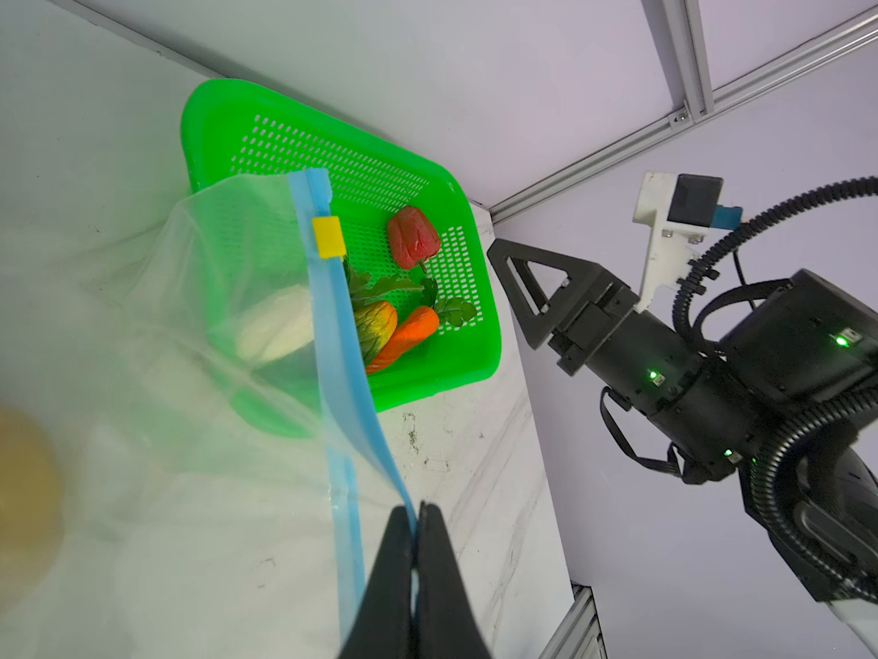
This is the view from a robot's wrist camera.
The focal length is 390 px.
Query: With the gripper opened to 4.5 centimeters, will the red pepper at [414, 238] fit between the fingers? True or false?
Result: False
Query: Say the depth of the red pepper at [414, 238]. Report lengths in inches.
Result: 20.1 inches or so.
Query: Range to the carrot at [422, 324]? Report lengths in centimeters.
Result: It's about 48.7 centimeters away.
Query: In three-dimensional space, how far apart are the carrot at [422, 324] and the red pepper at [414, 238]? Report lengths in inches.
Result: Around 4.3 inches, point to point.
